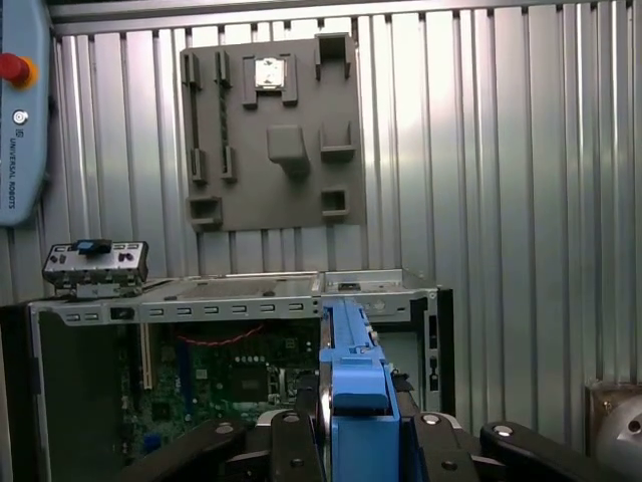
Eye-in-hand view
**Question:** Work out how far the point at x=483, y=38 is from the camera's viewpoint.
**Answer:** 462 mm.

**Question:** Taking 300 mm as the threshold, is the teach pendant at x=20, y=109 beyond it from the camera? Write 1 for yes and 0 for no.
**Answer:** 1

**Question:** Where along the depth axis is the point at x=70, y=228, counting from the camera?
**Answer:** 486 mm.

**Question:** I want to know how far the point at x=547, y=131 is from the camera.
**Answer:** 464 mm.

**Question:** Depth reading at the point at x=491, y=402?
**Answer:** 478 mm.

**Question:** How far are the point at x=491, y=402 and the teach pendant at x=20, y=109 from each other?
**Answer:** 646 mm.

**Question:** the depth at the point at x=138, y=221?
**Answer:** 483 mm.

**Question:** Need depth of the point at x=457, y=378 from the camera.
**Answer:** 478 mm.

